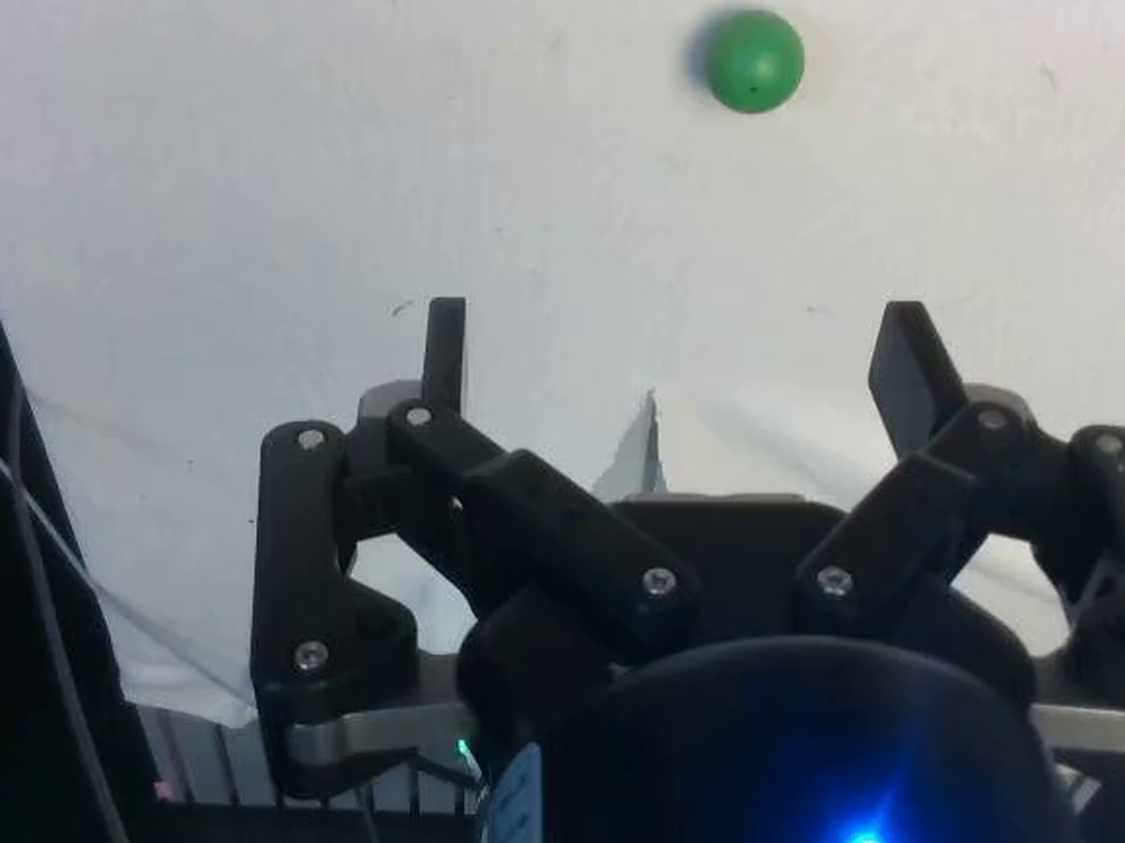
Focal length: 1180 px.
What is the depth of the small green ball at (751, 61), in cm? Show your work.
Actual size ≈ 4.2 cm
Edges: (706, 61), (803, 61)
Size in the image = 803 − 706 = 97 px
Depth = focal length × actual size ÷ size in the image = 1180 × 4.2 ÷ 97 = 51.1 cm
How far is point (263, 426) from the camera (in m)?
0.731
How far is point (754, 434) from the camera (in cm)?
71.9
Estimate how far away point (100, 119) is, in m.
0.583
